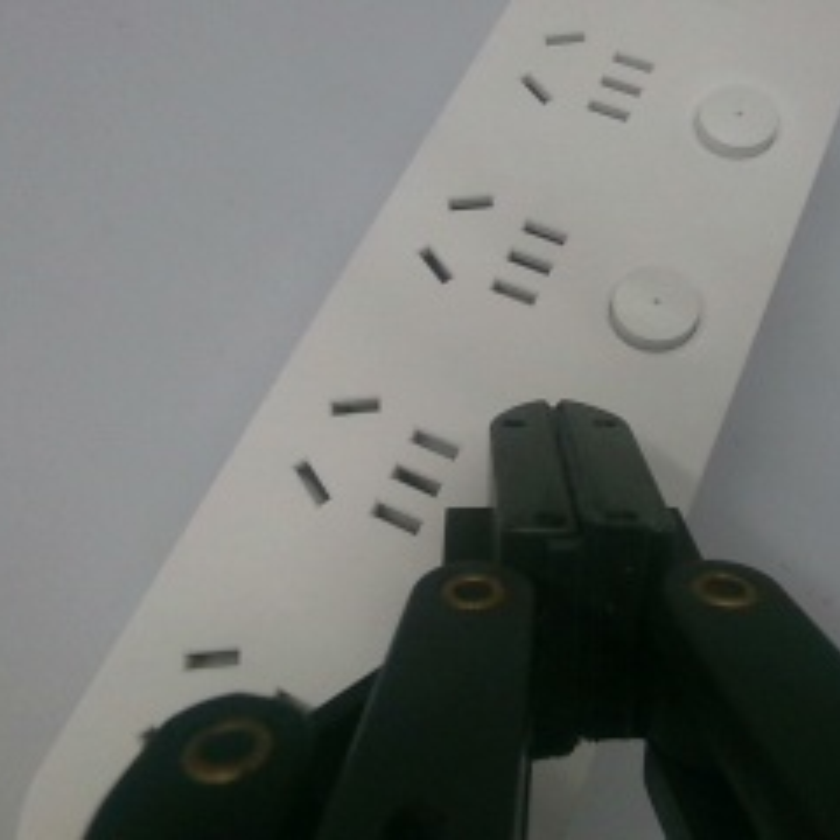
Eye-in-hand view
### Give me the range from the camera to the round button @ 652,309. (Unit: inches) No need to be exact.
Somewhere near 5 in.

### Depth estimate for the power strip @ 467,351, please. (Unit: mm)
121 mm or so.

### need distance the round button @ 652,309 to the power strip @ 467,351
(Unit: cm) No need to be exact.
The distance is about 3 cm.

